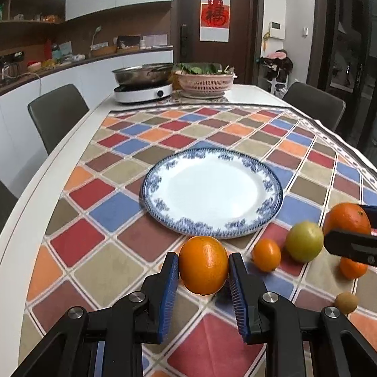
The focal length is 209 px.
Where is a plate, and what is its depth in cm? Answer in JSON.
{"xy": [151, 192], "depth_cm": 30.5}
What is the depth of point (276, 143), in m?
0.47
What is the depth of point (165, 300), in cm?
8.2
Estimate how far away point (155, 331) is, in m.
0.07
